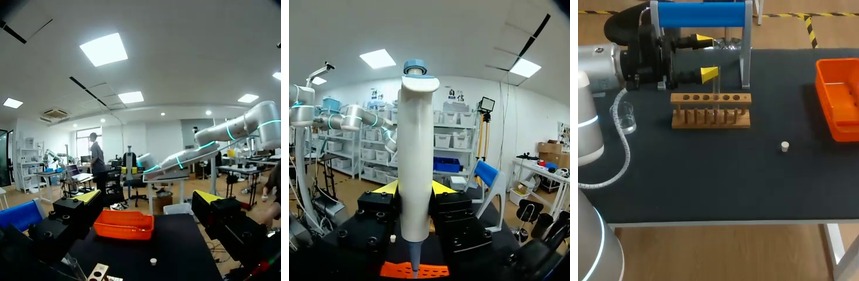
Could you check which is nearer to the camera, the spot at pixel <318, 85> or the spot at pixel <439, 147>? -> The spot at pixel <439, 147>
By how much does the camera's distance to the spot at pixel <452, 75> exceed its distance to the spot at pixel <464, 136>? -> Roughly 1.9 feet
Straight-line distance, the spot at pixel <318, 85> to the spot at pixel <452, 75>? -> Roughly 14.1 feet
